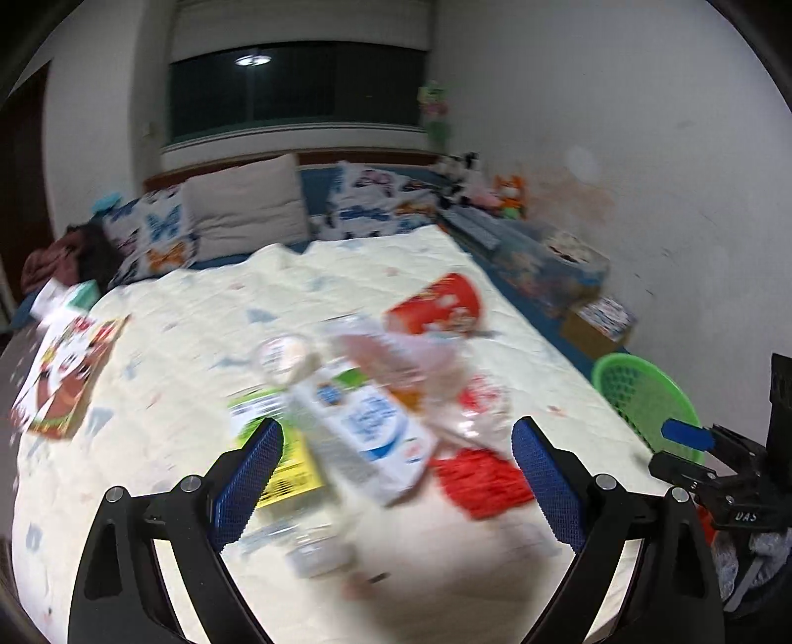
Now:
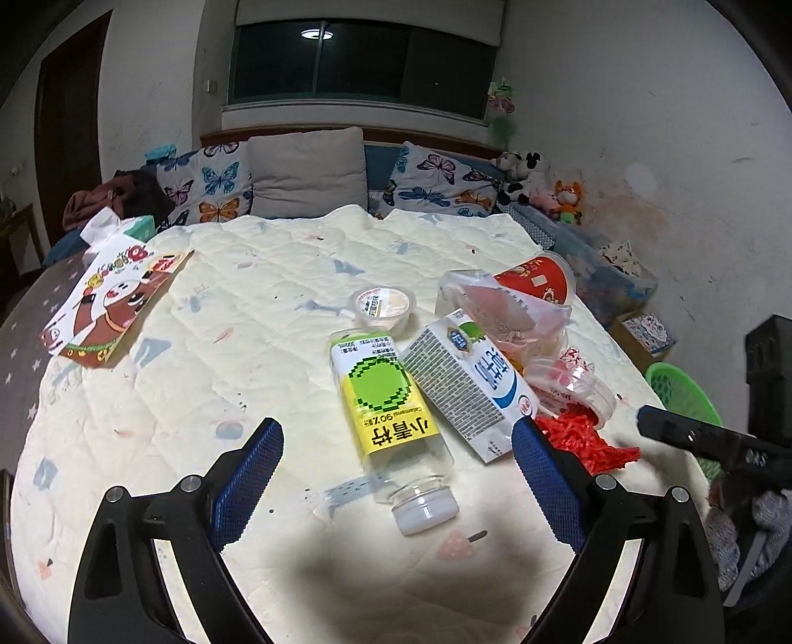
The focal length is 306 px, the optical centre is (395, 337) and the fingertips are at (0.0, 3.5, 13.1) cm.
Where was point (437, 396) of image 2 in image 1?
[320, 449]
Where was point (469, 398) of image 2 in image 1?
[345, 451]
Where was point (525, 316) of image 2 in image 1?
[404, 357]
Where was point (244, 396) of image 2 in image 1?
[171, 457]
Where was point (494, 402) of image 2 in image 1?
[365, 455]
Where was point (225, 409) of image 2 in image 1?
[157, 471]
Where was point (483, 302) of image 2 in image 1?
[360, 349]
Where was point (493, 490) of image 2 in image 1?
[393, 533]
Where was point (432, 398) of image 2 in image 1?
[317, 451]
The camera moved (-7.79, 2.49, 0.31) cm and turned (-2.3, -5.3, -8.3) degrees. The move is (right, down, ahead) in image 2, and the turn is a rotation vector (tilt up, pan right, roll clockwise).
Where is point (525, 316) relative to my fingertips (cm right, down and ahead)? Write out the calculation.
Match in image 1: (404, 357)
Lens distortion: too large to triangulate
Depth by eye ≈ 22.7 cm
Right of the camera ≈ 10.4 cm
Down from the camera ≈ -1.7 cm
From the fingertips = (right, down, depth) − fingertips = (10.4, -1.7, 22.7) − (0.0, 3.5, 13.1) = (10.4, -5.2, 9.6) cm
Between the fingers? no
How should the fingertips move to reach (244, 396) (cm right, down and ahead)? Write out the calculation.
Match in image 1: (171, 457)
Lens distortion: too large to triangulate
Depth by eye ≈ 24.2 cm
Right of the camera ≈ -13.3 cm
Down from the camera ≈ 5.2 cm
From the fingertips = (right, down, depth) − fingertips = (-13.3, 5.2, 24.2) − (0.0, 3.5, 13.1) = (-13.3, 1.7, 11.1) cm
Between the fingers? no
